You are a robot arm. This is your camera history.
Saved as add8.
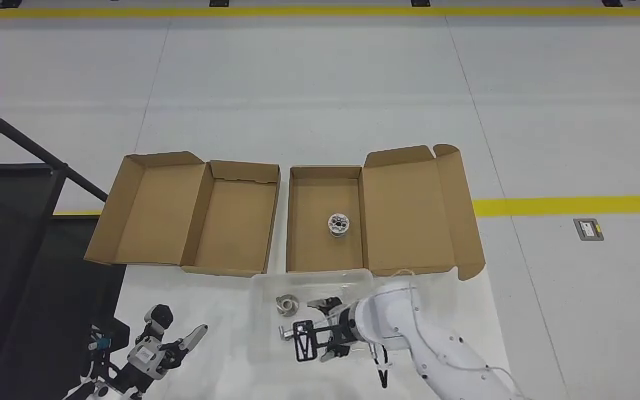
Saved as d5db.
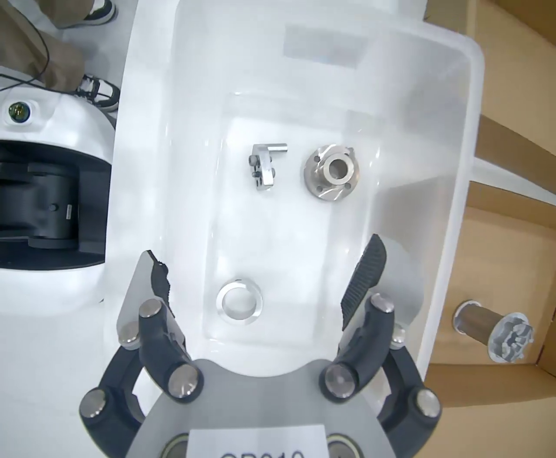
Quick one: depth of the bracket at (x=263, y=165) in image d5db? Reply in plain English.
Close to 7.8 inches.
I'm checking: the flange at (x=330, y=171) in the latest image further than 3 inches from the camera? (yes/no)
yes
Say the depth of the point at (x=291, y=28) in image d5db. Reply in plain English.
Looks like 5.1 inches.
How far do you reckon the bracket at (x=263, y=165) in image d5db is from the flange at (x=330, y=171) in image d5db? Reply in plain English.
About 2.6 inches apart.
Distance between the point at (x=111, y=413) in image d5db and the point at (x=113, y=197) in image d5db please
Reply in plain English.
It's about 8.2 inches.
